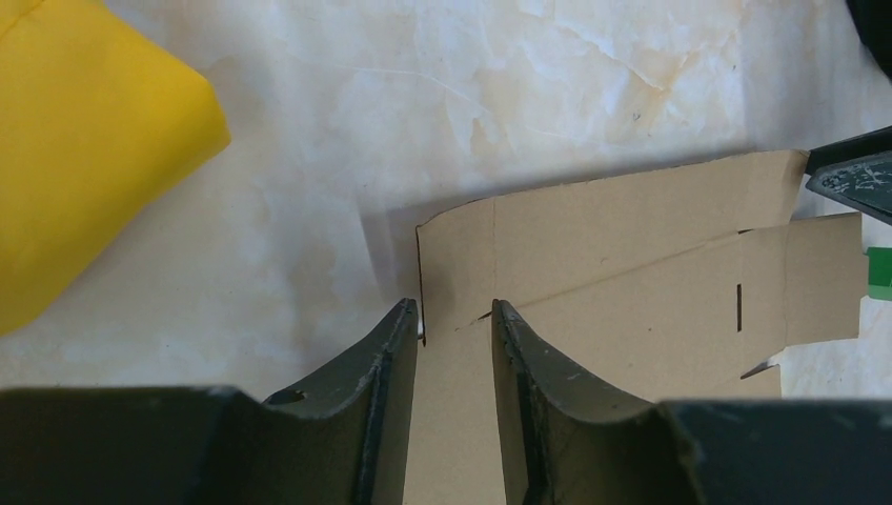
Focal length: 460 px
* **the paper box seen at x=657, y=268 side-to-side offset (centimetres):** right by 10
